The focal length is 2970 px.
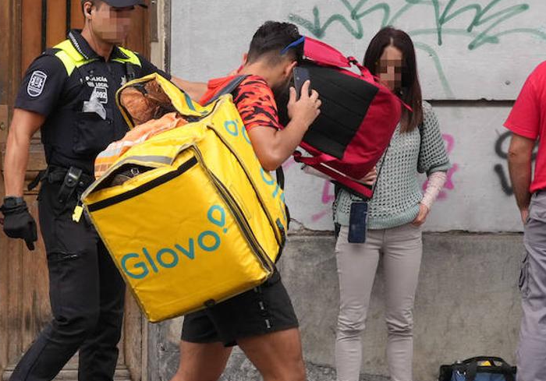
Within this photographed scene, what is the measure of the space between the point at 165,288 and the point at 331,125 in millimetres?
2153

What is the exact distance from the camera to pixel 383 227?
1530 centimetres

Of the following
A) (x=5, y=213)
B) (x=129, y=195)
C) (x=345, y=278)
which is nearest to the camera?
(x=129, y=195)

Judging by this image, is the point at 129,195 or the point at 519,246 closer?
the point at 129,195

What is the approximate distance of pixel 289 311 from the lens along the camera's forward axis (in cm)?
1089

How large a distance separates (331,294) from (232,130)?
5604mm

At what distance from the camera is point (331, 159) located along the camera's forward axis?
13398 millimetres

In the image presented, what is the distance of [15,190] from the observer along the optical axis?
12.8 meters

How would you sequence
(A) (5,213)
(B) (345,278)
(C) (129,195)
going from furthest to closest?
1. (B) (345,278)
2. (A) (5,213)
3. (C) (129,195)

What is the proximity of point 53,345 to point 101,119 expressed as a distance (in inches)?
40.2

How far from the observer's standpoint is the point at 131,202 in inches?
397

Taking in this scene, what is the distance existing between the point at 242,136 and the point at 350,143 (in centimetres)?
251

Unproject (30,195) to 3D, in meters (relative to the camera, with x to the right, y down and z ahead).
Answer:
(-1.30, 0.03, 15.98)

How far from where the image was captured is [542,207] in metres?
15.0

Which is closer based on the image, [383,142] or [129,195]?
[129,195]

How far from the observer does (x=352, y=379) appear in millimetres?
15510

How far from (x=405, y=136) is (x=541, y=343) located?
1287 millimetres

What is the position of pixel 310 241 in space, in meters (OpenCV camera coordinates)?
(0.20, 0.27, 15.95)

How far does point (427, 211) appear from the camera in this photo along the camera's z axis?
50.7ft

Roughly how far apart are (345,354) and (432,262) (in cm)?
94

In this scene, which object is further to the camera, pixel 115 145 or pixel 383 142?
pixel 383 142

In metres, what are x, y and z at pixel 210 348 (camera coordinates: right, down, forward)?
(-0.23, 0.59, 11.08)

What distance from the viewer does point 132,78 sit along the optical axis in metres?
13.3
